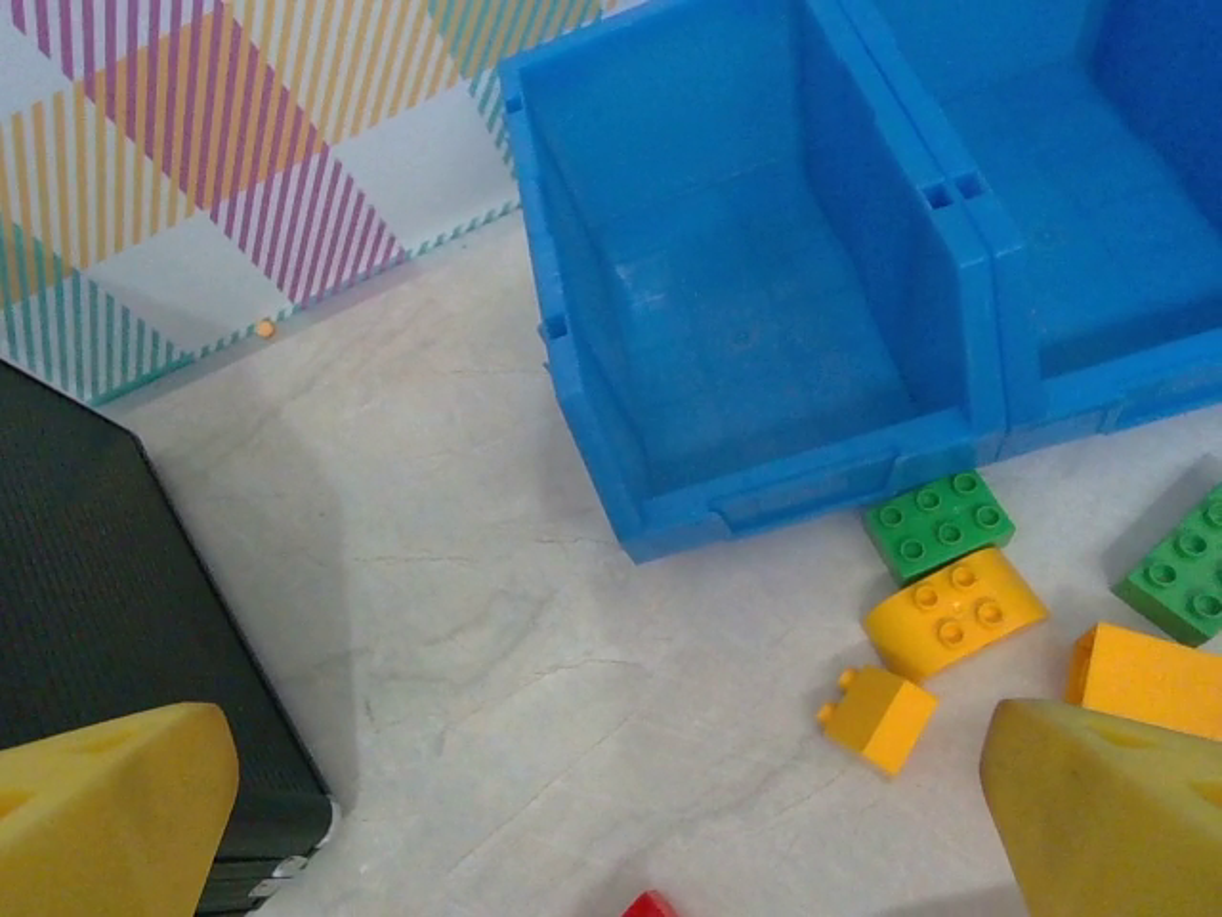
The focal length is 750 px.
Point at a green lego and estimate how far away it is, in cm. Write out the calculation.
Pixel: (936, 524)
Edges: (878, 548), (997, 502)
Apparent size = √((997 − 878)² + (548 − 502)²) = 128 px
True size ≈ 5.0 cm
Distance = focal length × true size / apparent size = 750 × 5.0 / 128 = 29.3 cm
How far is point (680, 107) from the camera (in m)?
0.388
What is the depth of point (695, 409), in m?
0.376
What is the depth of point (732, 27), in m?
0.356
